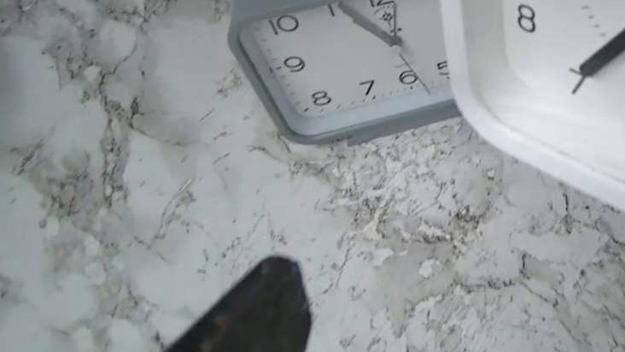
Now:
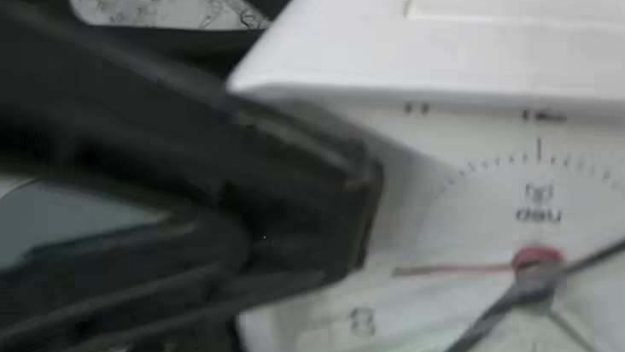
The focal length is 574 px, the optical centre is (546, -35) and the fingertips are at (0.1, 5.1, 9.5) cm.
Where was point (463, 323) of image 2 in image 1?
[606, 36]
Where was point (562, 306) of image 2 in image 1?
out of view
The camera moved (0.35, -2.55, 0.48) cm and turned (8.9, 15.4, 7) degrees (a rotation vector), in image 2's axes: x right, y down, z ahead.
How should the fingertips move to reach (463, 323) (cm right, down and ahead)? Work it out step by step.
In image 1: (606, 36)
Lens distortion: small, but non-square pixels can throw off triangulation
Estimated depth ~ 8.6 cm
Right of the camera ~ -1.2 cm
Down from the camera ~ 5.0 cm
Offset = (right, down, depth) - fingertips = (-1.2, 5.0, 8.6) - (0.1, 5.1, 9.5) = (-1.3, -0.1, -0.9) cm
Between the fingers? yes
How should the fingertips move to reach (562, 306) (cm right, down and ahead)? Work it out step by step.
In image 1: out of view, so can't triangulate
Estimated depth ~ 8.3 cm
Right of the camera ~ 0.2 cm
Down from the camera ~ 4.6 cm
Offset = (right, down, depth) - fingertips = (0.2, 4.6, 8.3) - (0.1, 5.1, 9.5) = (0.1, -0.5, -1.2) cm
Between the fingers? yes
